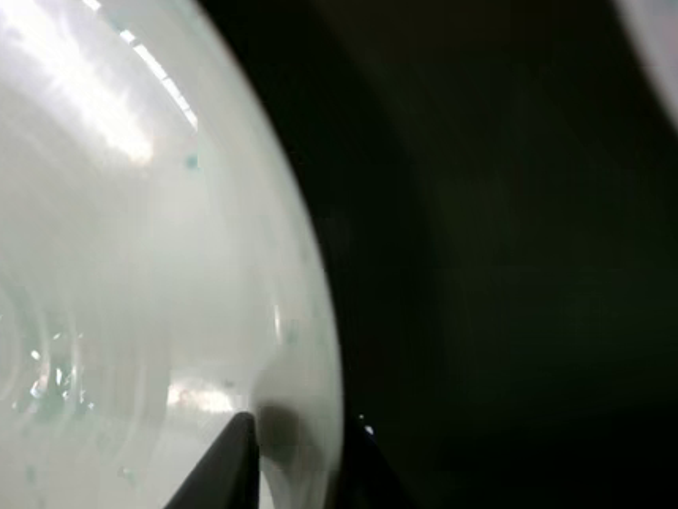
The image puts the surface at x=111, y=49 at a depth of eight centimetres.
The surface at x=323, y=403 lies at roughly nine centimetres from the camera.
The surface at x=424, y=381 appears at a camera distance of ten centimetres.
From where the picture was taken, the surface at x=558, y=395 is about nine centimetres away.
